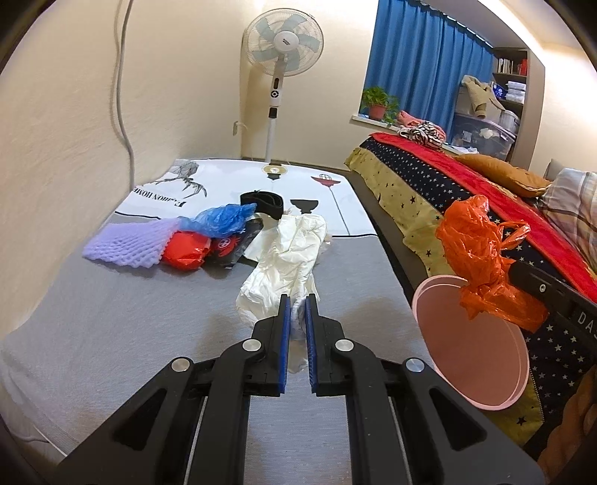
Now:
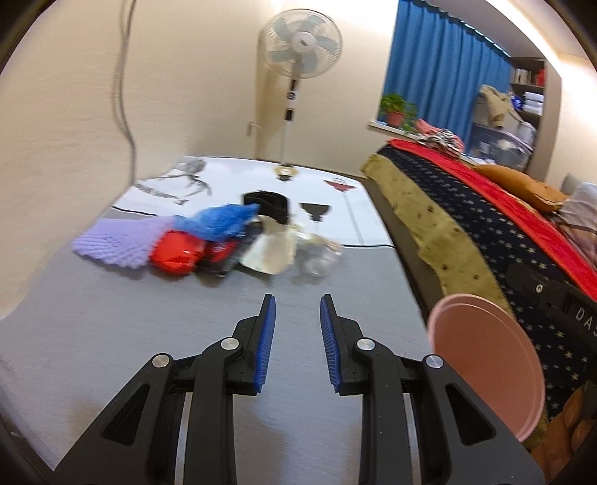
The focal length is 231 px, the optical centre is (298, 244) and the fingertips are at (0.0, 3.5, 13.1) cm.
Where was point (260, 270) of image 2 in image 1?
[261, 261]
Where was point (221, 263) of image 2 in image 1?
[227, 257]
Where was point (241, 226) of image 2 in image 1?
[242, 223]
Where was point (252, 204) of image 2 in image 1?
[251, 203]
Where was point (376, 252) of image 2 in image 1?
[362, 240]
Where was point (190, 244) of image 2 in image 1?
[198, 242]
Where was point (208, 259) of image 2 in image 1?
[215, 255]
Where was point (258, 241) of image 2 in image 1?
[257, 236]
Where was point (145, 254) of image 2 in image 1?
[158, 253]
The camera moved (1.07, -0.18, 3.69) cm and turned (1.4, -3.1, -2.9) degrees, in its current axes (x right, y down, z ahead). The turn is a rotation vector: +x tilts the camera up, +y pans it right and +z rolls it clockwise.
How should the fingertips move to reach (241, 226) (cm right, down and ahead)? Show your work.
Same point in image 1: (242, 223)
Lens distortion: small
Without the rotation = (242, 223) rotated by (-1.4, 3.1, 2.9) degrees = (256, 226)
Parallax in x = 256 − 241 = 15 px
Pixels from centre = 256 − 298 = -42 px
Depth = (focal length × move right − pixels from centre × move ahead) ÷ parallax = (231 × 1.07 − (-42) × 3.69) ÷ 15 = (247.17 − (-154.98)) ÷ 15 = 402.15 ÷ 15 = 26.8 cm
Right of the camera ≈ -6.8 cm
Down from the camera ≈ -2.1 cm
From the fingertips = (right, down, depth) − fingertips = (-6.8, -2.1, 26.8) − (0.0, 3.5, 13.1) = (-6.8, -5.6, 13.7) cm
Between the fingers? no
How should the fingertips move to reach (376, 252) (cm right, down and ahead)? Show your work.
Same point in image 1: (362, 240)
Lens distortion: small
Without the rotation = (362, 240) rotated by (-1.4, 3.1, 2.9) degrees = (376, 249)
Parallax in y = 249 − 252 = -3 px, too small to triangulate
Depth ≈ 32.4 cm
Right of the camera ≈ 11.4 cm
Down from the camera ≈ 1.2 cm
From the fingertips = (right, down, depth) − fingertips = (11.4, 1.2, 32.4) − (0.0, 3.5, 13.1) = (11.4, -2.3, 19.3) cm
Between the fingers? no
